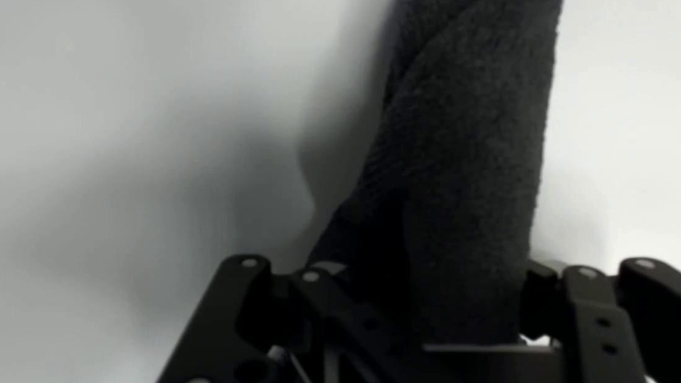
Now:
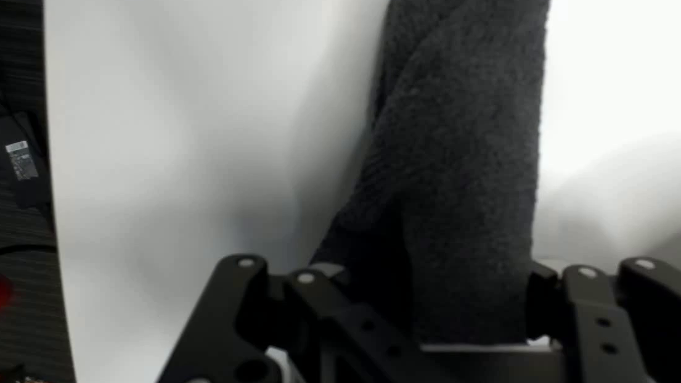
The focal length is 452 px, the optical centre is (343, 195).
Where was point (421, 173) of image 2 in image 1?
moved
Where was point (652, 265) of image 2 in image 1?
on the gripper
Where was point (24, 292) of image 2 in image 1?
out of view
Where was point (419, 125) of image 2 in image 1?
moved
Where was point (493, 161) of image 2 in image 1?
moved
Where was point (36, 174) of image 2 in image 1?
out of view
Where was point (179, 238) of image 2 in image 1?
out of view
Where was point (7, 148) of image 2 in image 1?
out of view
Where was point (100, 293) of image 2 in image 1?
out of view
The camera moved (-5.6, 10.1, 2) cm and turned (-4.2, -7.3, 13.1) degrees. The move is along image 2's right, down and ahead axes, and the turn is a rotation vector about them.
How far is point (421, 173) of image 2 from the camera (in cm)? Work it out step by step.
Match in image 1: it moved, so can't triangulate
Estimated depth ≈ 13.3 cm
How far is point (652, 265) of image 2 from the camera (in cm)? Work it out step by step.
Match in image 1: it moves with the camera, so can't triangulate
Estimated depth ≈ 12.7 cm
